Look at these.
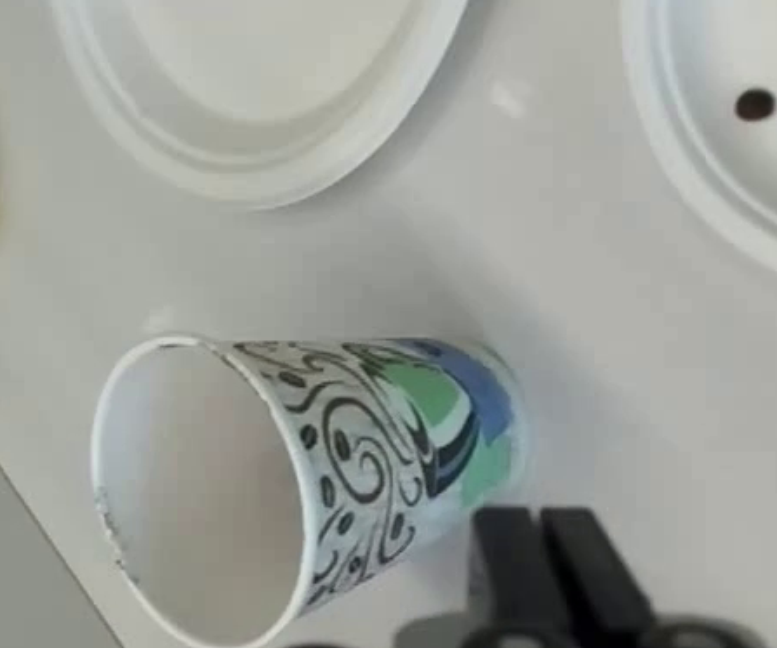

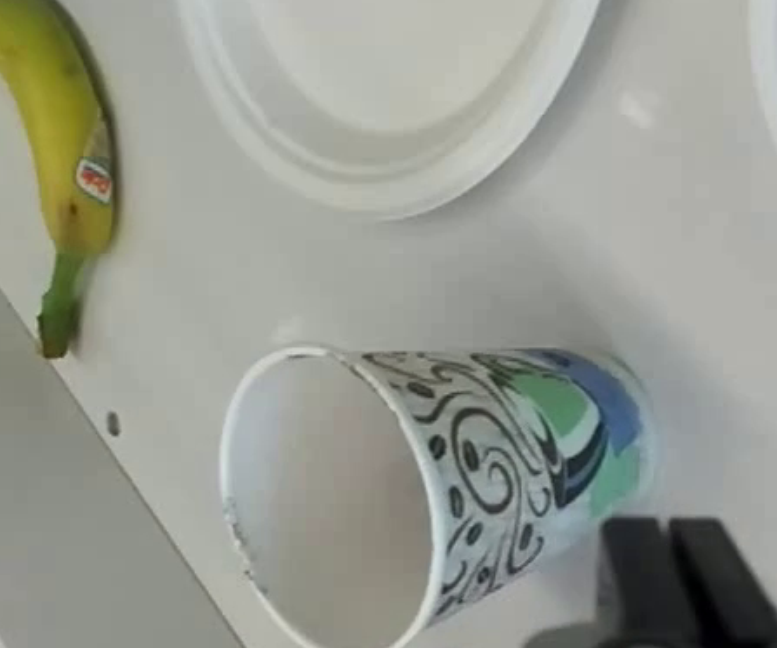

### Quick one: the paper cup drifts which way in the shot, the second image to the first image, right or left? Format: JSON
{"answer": "left"}

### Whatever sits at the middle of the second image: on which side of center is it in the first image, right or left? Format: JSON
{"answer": "left"}

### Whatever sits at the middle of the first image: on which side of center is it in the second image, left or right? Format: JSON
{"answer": "right"}

